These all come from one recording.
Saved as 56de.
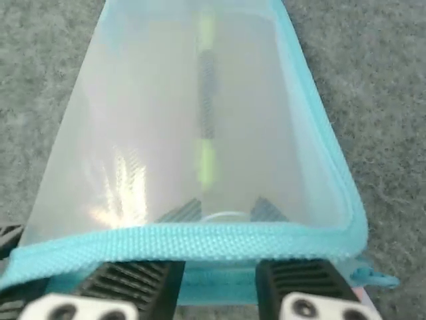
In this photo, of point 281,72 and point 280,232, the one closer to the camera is point 280,232.
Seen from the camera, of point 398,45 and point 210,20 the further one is point 398,45.
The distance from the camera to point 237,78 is 7 inches.
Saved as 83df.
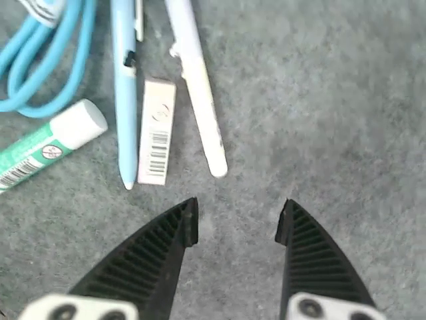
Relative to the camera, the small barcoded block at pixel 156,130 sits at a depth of 7 inches.
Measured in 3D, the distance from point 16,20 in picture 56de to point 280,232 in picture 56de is 10 inches.
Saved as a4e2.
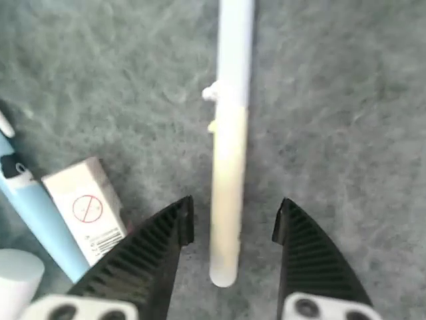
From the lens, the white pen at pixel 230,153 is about 4 inches away.
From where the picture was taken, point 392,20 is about 5 inches away.
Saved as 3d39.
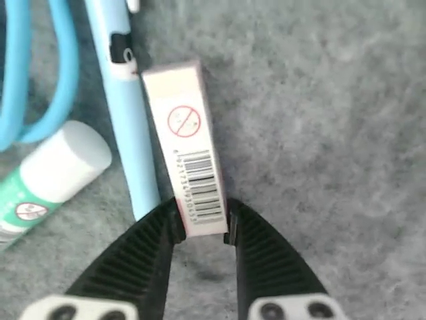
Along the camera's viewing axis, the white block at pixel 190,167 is 4 inches out.
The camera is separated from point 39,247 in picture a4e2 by 5 inches.
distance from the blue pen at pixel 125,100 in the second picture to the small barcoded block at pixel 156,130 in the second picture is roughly 1 inch
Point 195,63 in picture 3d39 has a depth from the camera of 3 inches.
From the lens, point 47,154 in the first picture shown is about 8 inches away.
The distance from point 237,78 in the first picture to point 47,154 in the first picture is 5 inches.
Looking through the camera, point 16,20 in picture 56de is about 9 inches away.
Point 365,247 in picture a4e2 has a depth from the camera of 5 inches.
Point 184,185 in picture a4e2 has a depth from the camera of 5 inches.
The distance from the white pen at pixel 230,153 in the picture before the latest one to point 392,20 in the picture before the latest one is 3 inches.
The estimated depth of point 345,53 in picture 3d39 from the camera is 4 inches.
